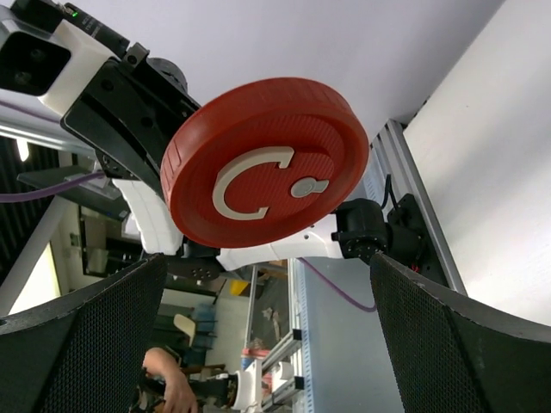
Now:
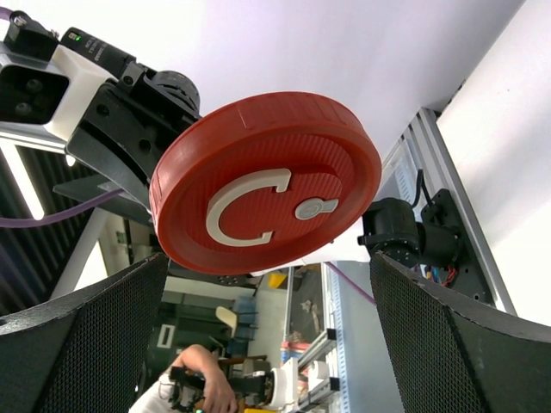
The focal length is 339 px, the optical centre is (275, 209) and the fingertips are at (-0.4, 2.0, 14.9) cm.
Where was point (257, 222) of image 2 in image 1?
[258, 196]
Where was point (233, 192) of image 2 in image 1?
[242, 165]
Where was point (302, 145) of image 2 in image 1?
[305, 126]
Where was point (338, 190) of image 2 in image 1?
[330, 171]
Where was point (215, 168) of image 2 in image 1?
[229, 141]
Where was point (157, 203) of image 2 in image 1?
[173, 171]
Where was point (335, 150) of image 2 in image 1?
[332, 133]
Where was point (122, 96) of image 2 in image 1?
[126, 74]
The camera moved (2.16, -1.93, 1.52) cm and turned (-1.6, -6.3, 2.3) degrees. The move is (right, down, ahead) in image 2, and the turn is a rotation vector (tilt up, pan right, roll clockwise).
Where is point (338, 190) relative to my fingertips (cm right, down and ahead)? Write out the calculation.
Match in image 1: (330, 171)
Lens distortion: small
Without the rotation = (330, 171) rotated by (1.6, 6.3, -2.3) degrees = (368, 157)
Disparity in y = 157 − 190 = -33 px
Pixels from centre = 157 − 209 = -52 px
Depth = (focal length × move down − pixels from centre × move ahead) ÷ disparity = (339 × (-1.93) − (-52) × 1.52) ÷ (-33) = (-654.27 − (-79.04)) ÷ (-33) = -575.23 ÷ (-33) = 17.4 cm
Right of the camera = (x − centre x) × depth ÷ focal length = (338 − 275) × 17.4 ÷ 339 = 3.2 cm
Down from the camera = (y − centre y) × depth ÷ focal length = (190 − 209) × 17.4 ÷ 339 = -1.0 cm
From the fingertips = (right, down, depth) − fingertips = (3.2, -1.0, 17.4) − (-0.4, 2.0, 14.9) = (3.6, -3.0, 2.5) cm
Is that point where the fingertips would close? no
